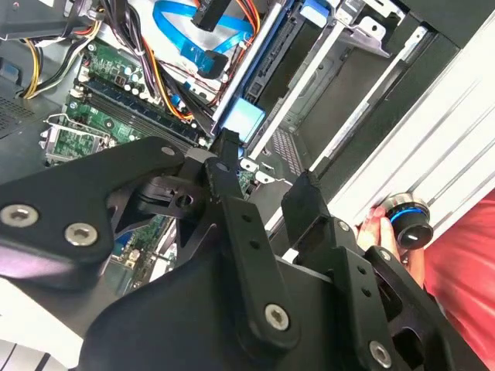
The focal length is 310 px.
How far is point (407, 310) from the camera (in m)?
0.097
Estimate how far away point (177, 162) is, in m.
0.102
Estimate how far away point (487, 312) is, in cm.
51.5
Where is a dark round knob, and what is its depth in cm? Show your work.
Position in the image: (407, 212)
Opposite edges: (399, 194), (421, 246)
Size in pixels = √((421 - 399)² + (246 - 194)²) = 56 px
Actual size ≈ 7.5 cm
Depth = focal length · actual size / size in pixels = 310 · 7.5 / 56 = 41.5 cm
